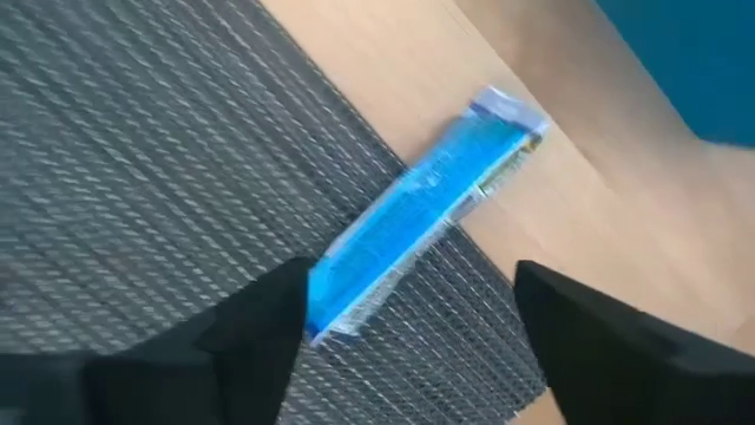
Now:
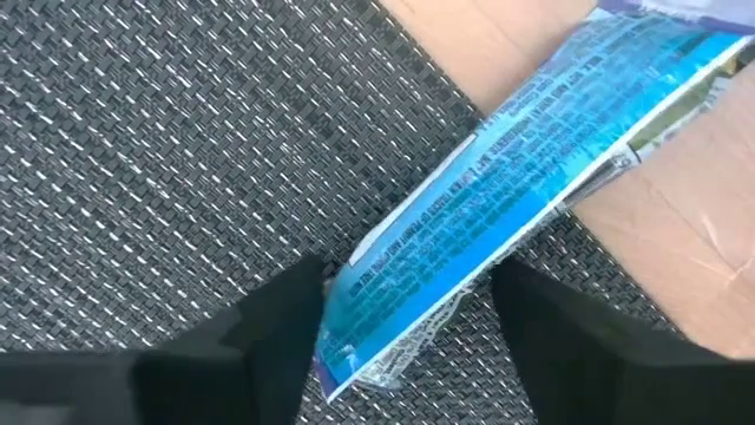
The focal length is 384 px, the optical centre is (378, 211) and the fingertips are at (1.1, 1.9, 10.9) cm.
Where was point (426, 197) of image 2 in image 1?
[373, 217]
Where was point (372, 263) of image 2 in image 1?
[340, 255]
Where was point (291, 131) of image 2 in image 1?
[288, 173]
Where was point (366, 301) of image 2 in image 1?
[337, 279]
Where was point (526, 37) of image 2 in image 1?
[430, 122]
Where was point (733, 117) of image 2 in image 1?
[540, 173]
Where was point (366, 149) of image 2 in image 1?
[335, 185]
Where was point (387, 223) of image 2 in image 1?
[349, 232]
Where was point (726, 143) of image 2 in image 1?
[541, 187]
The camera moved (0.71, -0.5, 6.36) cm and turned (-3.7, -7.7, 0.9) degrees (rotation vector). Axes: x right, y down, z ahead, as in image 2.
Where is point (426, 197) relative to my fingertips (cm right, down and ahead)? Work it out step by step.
In image 1: (373, 217)
Lens distortion: small
With the camera's turn undone = (373, 217) rotated by (3.7, 7.7, -0.9) degrees = (425, 192)
Parallax in y = 192 − 197 = -5 px, too small to triangulate
Estimated depth ≈ 9.1 cm
Right of the camera = (x − centre x) × depth ÷ focal length = (426 − 378) × 9.1 ÷ 384 = 1.1 cm
Down from the camera = (y − centre y) × depth ÷ focal length = (197 − 211) × 9.1 ÷ 384 = -0.3 cm
Offset = (right, down, depth) − fingertips = (1.1, -0.3, 9.1) − (1.1, 1.9, 10.9) = (0.0, -2.2, -1.8) cm
Would the fingertips close on that exact spot? no
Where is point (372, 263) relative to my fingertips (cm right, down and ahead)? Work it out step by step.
In image 1: (340, 255)
Lens distortion: small
With the camera's turn undone = (340, 255) rotated by (3.7, 7.7, -0.9) degrees = (392, 230)
Parallax in y = 230 − 263 = -33 px
Pixels from centre = 230 − 211 = 19 px
Depth = (focal length × move down − pixels from centre × move ahead) ÷ parallax = (384 × (-0.5) − 19 × 6.36) ÷ (-33) = (-192 − 120.84) ÷ (-33) = -312.84 ÷ (-33) = 9.5 cm
Right of the camera = (x − centre x) × depth ÷ focal length = (372 − 378) × 9.5 ÷ 384 = -0.1 cm
Down from the camera = (y − centre y) × depth ÷ focal length = (263 − 211) × 9.5 ÷ 384 = 1.3 cm
Offset = (right, down, depth) − fingertips = (-0.1, 1.3, 9.5) − (1.1, 1.9, 10.9) = (-1.2, -0.6, -1.4) cm
Would the fingertips close on that exact spot? maybe
